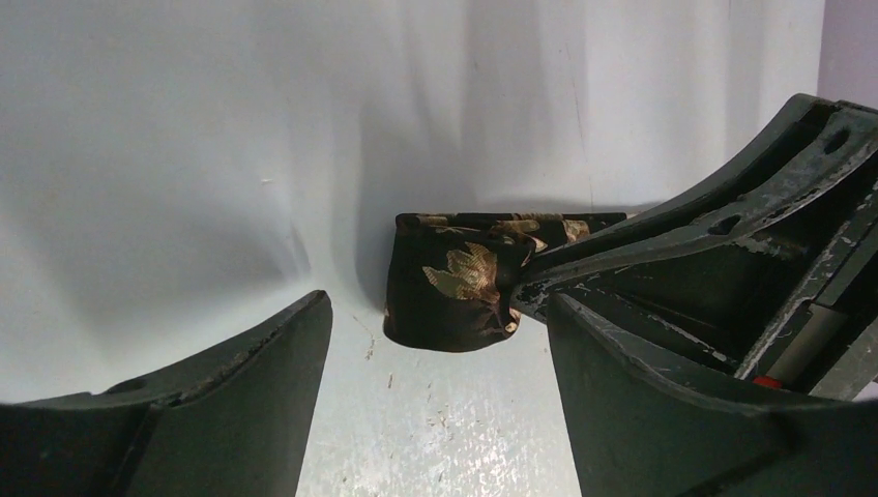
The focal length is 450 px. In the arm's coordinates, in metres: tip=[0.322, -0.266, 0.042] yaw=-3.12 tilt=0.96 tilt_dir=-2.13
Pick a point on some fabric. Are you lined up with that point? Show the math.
Fabric: pixel (465, 254)
Where the gripper would land if lowered straight down: (425, 299)
Error right in the picture ≈ 0.012 m
Error up in the picture ≈ 0.016 m
Picture right, in the arm's axes = (cos(yaw), sin(yaw)) = (cos(-3.12), sin(-3.12)) = (-1.000, -0.022)
Picture up, in the arm's axes = (-sin(yaw), cos(yaw)) = (0.022, -1.000)
Move = error right × picture right + error up × picture up = 0.012 × (-1.000, -0.022) + 0.016 × (0.022, -1.000) = (-0.012, -0.016) m
New position = tip + move = (0.322, -0.266) + (-0.012, -0.016) = (0.310, -0.282) m
Distance to move = √((-0.012)² + (-0.016)²) = 0.02000 m
Lined up (within 0.02 m)? 0.02000 ≥ 0.02, so no
